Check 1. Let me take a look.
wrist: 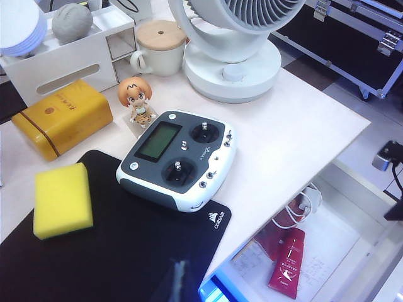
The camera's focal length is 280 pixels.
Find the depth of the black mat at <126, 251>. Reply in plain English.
From where the picture was taken, the black mat at <126, 251> is about 39.7 centimetres away.

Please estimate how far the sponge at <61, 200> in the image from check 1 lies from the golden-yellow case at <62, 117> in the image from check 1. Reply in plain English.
Going straight from the sponge at <61, 200> in the image from check 1 to the golden-yellow case at <62, 117> in the image from check 1 covers 14.2 centimetres.

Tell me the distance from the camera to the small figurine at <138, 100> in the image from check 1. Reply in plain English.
From where the picture was taken, the small figurine at <138, 100> in the image from check 1 is about 48.3 centimetres away.

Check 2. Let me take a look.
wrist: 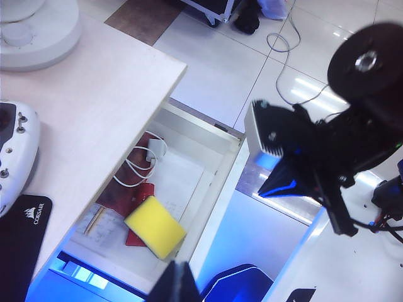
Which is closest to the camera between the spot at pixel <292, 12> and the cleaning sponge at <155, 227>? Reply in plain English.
In the comparison between the spot at pixel <292, 12> and the cleaning sponge at <155, 227>, the closer to the camera is the cleaning sponge at <155, 227>.

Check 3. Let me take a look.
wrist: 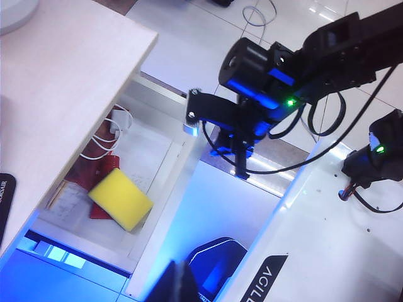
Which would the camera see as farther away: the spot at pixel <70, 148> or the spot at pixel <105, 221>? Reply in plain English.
Of the spot at pixel <70, 148> and the spot at pixel <105, 221>, the one farther from the camera is the spot at pixel <105, 221>.

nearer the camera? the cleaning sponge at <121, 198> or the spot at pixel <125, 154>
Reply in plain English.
When the cleaning sponge at <121, 198> and the spot at pixel <125, 154> are compared by distance to the camera, the closer is the cleaning sponge at <121, 198>.

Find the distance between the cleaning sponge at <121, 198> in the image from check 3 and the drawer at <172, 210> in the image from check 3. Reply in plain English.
A straight line from the cleaning sponge at <121, 198> in the image from check 3 to the drawer at <172, 210> in the image from check 3 would be 9.5 centimetres long.

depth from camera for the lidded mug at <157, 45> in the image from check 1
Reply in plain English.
The estimated depth of the lidded mug at <157, 45> in the image from check 1 from the camera is 57.1 centimetres.

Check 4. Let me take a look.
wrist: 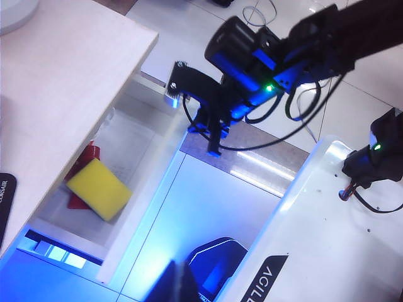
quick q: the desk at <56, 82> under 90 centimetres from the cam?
yes

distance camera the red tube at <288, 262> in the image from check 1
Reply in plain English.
From where the picture was taken, the red tube at <288, 262> in the image from check 1 is about 54.0 centimetres away.

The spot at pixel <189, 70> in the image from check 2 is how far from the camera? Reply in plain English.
Seen from the camera, the spot at pixel <189, 70> in the image from check 2 lies at a depth of 161.5 centimetres.

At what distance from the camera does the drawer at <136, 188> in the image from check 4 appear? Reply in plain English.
The drawer at <136, 188> in the image from check 4 sits 58.2 centimetres from the camera.

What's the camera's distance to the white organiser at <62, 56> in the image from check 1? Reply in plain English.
The white organiser at <62, 56> in the image from check 1 has a depth from the camera of 49.2 centimetres.

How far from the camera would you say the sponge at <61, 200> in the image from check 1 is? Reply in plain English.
The sponge at <61, 200> in the image from check 1 sits 40.6 centimetres from the camera.

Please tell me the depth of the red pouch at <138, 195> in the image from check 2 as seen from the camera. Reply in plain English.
The depth of the red pouch at <138, 195> in the image from check 2 is 58.6 centimetres.

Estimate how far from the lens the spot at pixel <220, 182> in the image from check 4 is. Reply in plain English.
The picture puts the spot at pixel <220, 182> in the image from check 4 at a depth of 129.0 centimetres.

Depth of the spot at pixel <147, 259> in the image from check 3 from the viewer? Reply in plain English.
The spot at pixel <147, 259> in the image from check 3 sits 47.9 centimetres from the camera.

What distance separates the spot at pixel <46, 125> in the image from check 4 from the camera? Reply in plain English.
Judging by eye, the spot at pixel <46, 125> in the image from check 4 is 42.4 centimetres from the camera.

